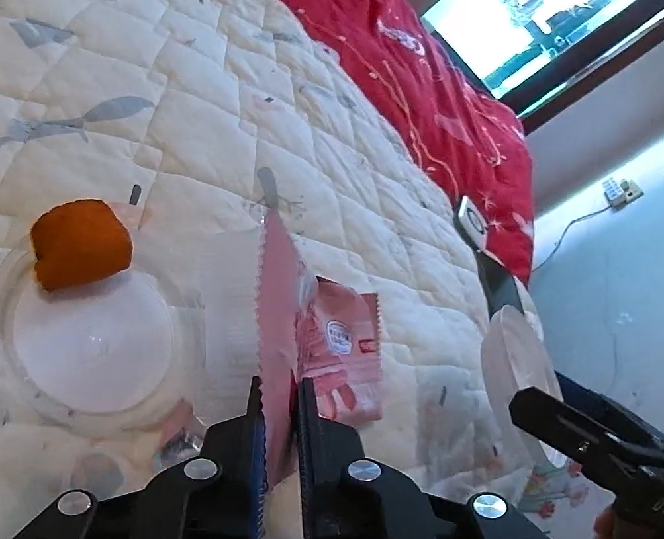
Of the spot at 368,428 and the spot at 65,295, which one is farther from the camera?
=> The spot at 368,428 is the more distant one.
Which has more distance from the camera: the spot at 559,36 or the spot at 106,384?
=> The spot at 559,36 is further away.
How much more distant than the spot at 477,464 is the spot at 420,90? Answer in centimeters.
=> It's 44.9 centimeters farther away.
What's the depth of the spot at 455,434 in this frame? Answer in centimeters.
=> Approximately 25.7 centimeters.
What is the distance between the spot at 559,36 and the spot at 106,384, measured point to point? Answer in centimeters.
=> roughly 254.9 centimeters
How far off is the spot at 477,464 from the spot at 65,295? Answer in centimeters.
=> The distance is about 28.2 centimeters.
